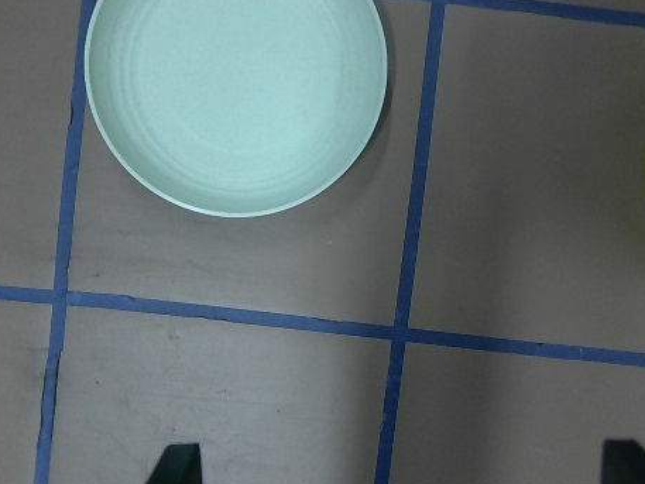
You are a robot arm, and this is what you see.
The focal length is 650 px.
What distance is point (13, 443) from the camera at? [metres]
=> 0.481 m
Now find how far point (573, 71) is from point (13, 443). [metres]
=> 0.479 m
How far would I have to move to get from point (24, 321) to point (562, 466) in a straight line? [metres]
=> 0.399 m
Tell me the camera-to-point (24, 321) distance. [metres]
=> 0.474 m
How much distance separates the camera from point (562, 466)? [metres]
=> 0.471 m
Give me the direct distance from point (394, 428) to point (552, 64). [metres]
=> 0.282 m
